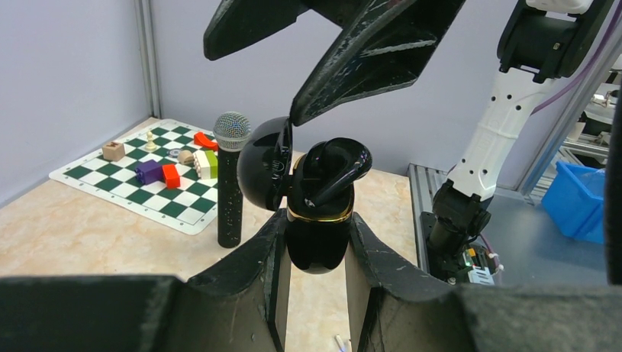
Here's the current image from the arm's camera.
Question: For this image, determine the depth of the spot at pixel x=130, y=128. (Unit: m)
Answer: 0.855 m

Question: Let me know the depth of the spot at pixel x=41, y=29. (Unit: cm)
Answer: 58.0 cm

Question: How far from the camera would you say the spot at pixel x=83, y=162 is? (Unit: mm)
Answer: 683 mm

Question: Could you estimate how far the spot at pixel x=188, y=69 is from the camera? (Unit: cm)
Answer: 86.9 cm

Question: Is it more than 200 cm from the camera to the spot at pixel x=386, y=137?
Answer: No

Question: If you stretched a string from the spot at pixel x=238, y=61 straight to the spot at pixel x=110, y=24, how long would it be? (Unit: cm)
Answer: 28.3 cm

